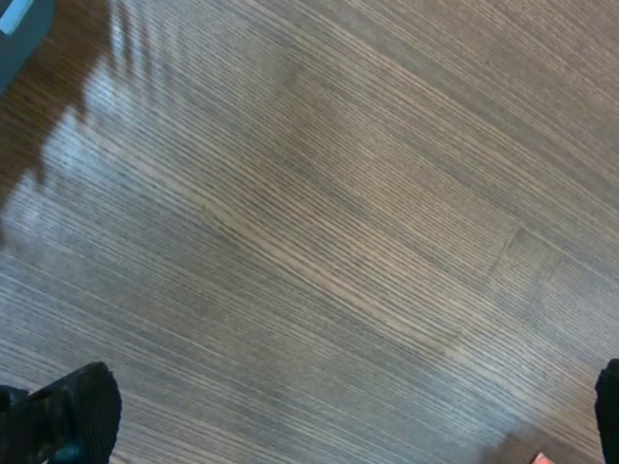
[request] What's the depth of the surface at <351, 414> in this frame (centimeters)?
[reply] About 26.6 cm.
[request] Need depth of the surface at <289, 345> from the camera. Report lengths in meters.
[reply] Estimated at 0.260 m.
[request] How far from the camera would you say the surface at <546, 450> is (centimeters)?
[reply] About 28.5 cm.
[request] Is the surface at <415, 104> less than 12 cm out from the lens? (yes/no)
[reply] no
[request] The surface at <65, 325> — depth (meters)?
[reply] Approximately 0.244 m.
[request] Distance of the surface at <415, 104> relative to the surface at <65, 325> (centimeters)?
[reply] Around 22.2 cm, point to point.
